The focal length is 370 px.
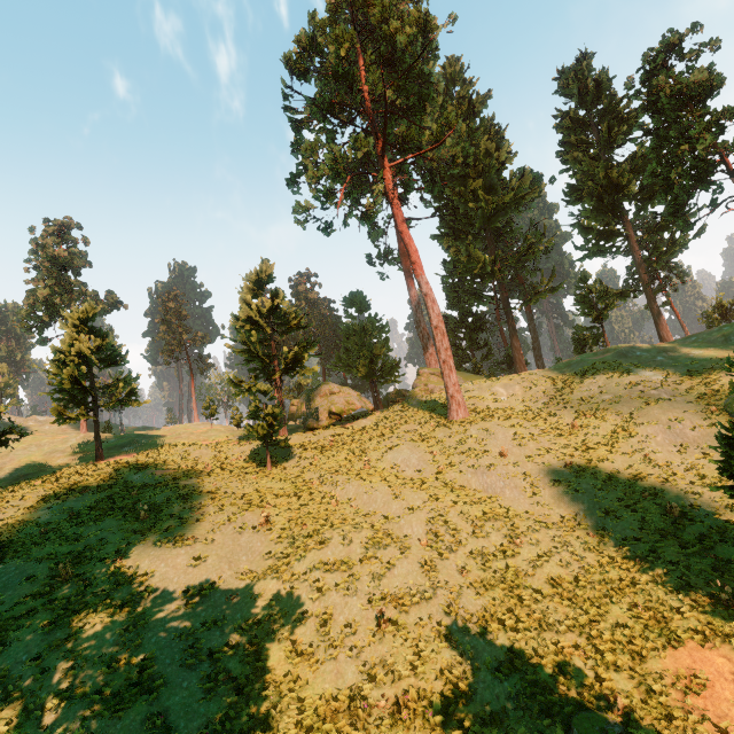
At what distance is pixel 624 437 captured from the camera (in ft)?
75.0

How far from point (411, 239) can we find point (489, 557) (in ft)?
78.8

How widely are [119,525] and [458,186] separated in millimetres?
51559

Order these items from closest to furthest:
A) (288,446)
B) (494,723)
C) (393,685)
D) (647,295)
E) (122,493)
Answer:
(494,723) < (393,685) < (122,493) < (288,446) < (647,295)

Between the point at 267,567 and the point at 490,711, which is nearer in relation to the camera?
the point at 490,711

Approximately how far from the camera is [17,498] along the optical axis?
22562mm

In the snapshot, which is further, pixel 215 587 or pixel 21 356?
pixel 21 356

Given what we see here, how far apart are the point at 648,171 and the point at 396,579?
1323 inches

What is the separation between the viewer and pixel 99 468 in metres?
27.7

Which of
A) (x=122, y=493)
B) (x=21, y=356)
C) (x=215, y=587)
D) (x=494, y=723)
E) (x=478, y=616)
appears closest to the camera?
(x=494, y=723)

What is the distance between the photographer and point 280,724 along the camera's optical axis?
10633 millimetres

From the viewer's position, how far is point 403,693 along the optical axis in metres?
11.1

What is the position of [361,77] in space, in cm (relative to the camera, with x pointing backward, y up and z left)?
(-3462, 2732, 49)

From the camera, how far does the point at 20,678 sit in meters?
11.4

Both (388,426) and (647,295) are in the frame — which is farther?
(647,295)

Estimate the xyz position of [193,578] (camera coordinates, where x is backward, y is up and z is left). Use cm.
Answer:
(-1554, -896, 736)

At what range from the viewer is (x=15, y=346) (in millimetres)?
76062

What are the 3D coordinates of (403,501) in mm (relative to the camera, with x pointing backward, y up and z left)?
(-19719, -7240, -1941)

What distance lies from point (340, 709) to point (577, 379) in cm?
3049

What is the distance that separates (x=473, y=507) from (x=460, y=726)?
987 centimetres

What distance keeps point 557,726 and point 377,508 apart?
10.9 m

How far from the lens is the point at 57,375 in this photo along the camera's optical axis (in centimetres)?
3156

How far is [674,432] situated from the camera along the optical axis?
22.0 metres
